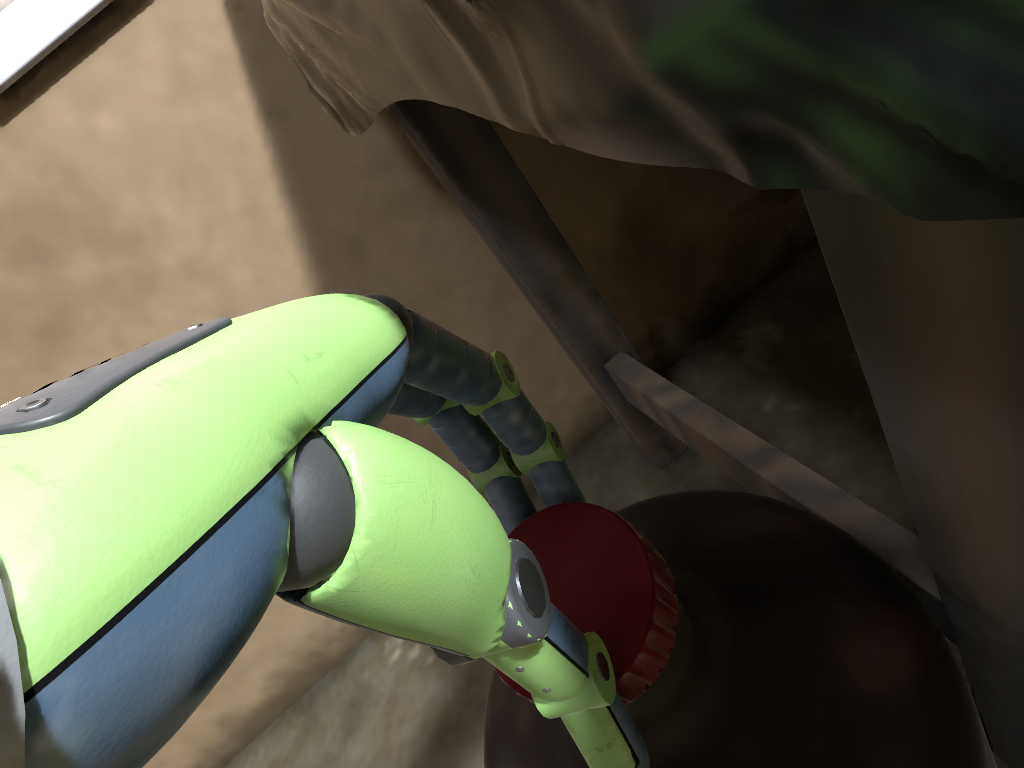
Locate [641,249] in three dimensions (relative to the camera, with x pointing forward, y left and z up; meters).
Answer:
(0.610, -0.135, 0.140)

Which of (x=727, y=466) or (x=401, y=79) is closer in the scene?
(x=401, y=79)

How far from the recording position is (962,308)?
0.109 m

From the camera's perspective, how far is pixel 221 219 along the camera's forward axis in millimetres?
454

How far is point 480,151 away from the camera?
40.1cm

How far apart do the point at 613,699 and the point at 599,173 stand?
504 millimetres

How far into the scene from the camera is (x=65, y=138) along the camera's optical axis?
40.1 cm

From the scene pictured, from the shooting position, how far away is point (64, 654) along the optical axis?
0.048 m

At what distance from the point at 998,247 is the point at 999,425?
50mm

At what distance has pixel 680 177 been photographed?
0.595 metres

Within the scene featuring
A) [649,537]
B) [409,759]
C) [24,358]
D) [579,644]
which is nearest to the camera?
[579,644]

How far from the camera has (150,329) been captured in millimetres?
465

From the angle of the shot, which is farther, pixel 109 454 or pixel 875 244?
pixel 875 244

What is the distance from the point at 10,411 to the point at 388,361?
5.5 centimetres

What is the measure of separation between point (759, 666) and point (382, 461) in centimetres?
16.4

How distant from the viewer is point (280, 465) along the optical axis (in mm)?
73

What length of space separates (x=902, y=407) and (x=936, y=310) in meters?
0.043

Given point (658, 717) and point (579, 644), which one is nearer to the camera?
point (579, 644)

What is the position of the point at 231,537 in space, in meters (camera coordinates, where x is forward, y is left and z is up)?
(0.063, 0.030, -0.016)

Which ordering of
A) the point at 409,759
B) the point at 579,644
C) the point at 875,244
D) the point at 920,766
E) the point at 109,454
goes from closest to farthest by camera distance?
the point at 109,454 < the point at 875,244 < the point at 579,644 < the point at 920,766 < the point at 409,759

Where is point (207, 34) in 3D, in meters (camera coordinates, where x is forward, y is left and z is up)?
(0.408, 0.212, 0.244)

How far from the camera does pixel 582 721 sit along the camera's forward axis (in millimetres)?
142

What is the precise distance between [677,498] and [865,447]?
1.001ft
